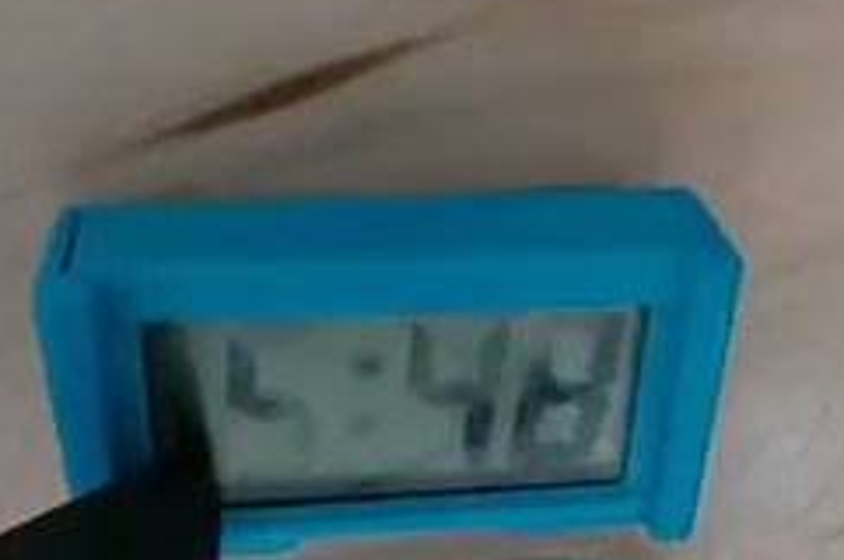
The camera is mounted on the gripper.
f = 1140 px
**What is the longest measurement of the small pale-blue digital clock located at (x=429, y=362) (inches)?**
2.4

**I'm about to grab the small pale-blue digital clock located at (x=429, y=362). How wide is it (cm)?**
3.4

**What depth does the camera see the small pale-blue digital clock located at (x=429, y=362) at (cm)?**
10.7

